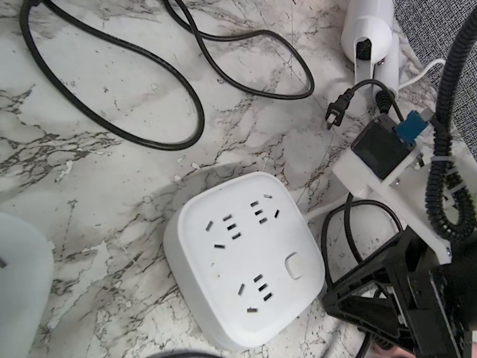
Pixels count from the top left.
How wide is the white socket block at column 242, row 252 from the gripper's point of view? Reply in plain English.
Maybe 97mm.
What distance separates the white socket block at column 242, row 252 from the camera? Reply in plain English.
That's 217mm.
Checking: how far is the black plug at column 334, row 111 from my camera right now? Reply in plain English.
Maybe 366mm.
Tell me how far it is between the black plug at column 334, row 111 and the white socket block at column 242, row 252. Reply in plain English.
Estimated: 201mm.
